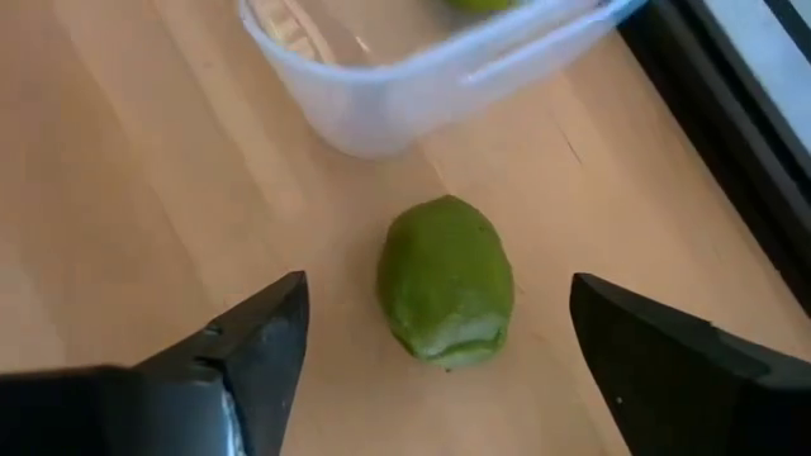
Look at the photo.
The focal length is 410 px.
**Does the olive-green fruit stretch wider than 2 cm?**
Yes

**How far back from the lens is the olive-green fruit? (Unit: cm) Just the number.**
12.0

